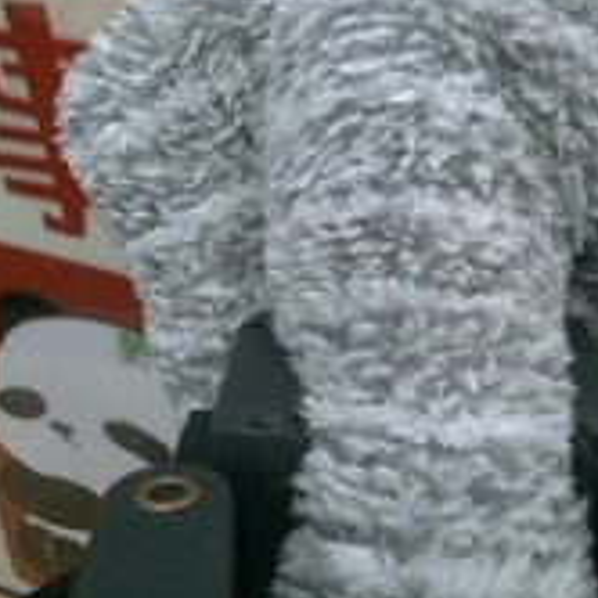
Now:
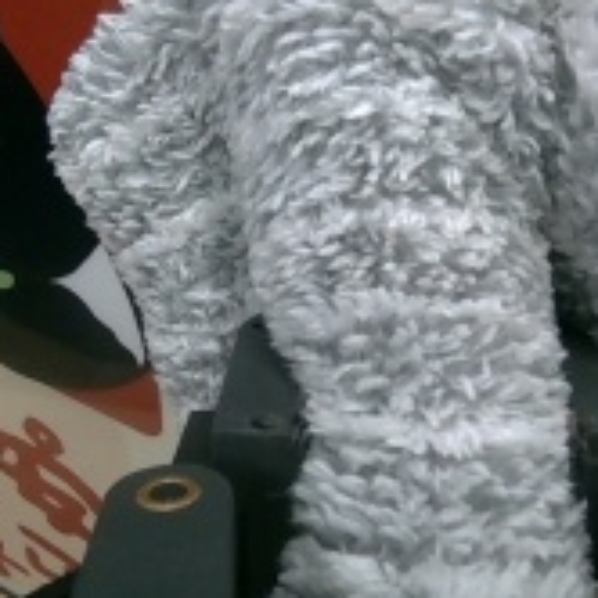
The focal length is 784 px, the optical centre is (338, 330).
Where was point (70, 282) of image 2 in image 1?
out of view
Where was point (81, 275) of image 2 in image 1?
out of view
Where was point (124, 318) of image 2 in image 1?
out of view
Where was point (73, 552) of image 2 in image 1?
out of view
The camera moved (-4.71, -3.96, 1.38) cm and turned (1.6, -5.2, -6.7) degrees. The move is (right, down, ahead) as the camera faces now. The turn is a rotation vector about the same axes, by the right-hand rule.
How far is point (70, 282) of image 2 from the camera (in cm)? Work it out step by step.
In image 1: out of view, so can't triangulate
Depth ≈ 18.2 cm
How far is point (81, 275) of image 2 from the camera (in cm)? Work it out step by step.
In image 1: out of view, so can't triangulate
Depth ≈ 17.9 cm
